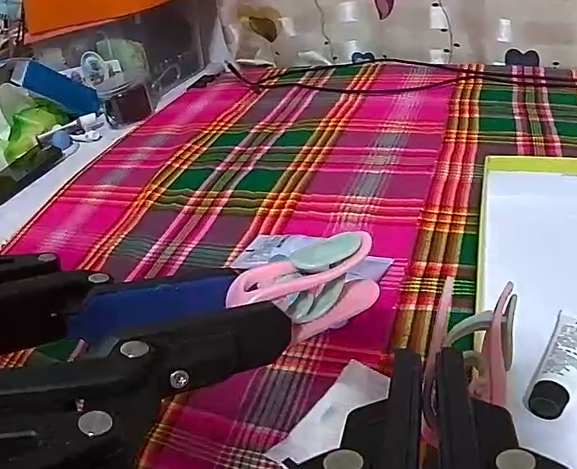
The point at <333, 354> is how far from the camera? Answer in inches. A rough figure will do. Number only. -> 11
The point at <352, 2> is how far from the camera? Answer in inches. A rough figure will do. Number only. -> 26
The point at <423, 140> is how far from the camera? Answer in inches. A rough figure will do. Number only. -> 18
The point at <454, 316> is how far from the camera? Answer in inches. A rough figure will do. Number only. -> 11
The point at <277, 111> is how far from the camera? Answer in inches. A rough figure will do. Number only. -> 23
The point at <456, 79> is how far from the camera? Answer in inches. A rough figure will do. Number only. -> 21
